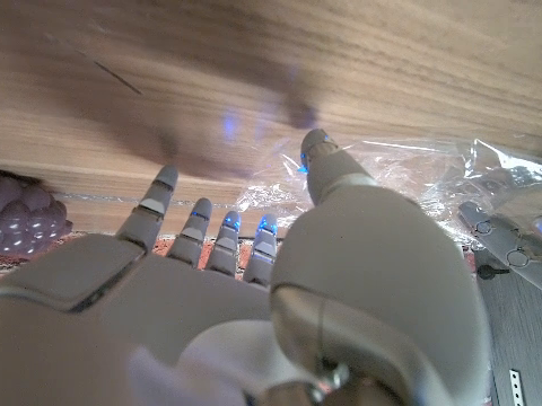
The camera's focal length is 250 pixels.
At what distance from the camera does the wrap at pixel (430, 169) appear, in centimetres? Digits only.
19.8
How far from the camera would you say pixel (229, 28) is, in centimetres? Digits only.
8.7
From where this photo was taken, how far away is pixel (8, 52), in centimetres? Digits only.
8.5
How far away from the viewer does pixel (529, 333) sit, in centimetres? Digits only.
159.3
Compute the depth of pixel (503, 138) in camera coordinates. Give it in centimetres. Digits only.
18.1
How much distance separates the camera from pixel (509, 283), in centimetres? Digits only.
169.5
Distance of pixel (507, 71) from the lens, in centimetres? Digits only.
12.1
